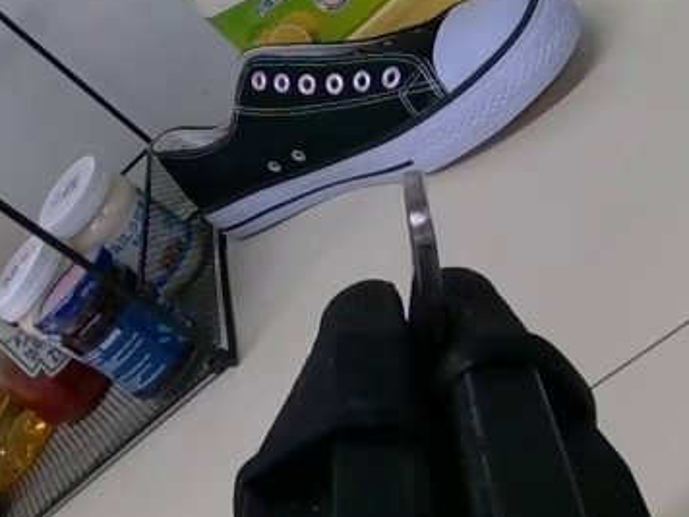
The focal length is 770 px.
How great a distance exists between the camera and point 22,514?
475 mm

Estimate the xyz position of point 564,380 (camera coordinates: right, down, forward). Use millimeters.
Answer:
(21, 12, 73)

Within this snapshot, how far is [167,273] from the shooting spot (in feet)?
1.61

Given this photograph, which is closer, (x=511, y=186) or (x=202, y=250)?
(x=511, y=186)

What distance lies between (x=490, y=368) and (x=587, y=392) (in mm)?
10

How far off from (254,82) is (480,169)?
140 mm

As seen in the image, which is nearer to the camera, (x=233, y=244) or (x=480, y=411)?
(x=480, y=411)

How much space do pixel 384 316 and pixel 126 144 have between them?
528 millimetres

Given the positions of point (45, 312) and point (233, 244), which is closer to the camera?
point (45, 312)

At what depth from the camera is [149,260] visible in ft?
1.58

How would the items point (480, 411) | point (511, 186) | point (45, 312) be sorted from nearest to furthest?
point (480, 411) < point (511, 186) < point (45, 312)

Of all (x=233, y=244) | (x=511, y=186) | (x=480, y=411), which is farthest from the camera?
(x=233, y=244)

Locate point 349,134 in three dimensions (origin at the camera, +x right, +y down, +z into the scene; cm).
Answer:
(0.3, -6.4, 39.4)

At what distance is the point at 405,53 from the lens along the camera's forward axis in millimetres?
366

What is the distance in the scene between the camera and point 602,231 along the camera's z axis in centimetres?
28.9

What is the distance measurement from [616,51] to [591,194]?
0.278 ft

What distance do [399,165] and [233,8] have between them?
0.498 ft

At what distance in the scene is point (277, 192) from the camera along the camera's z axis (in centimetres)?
44.7

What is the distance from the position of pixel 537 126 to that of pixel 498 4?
0.192ft

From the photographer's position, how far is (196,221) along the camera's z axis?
0.56 m

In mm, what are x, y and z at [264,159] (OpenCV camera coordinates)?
(-45, -56, 433)

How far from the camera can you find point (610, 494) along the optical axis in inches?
2.56

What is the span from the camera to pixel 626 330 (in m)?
0.26
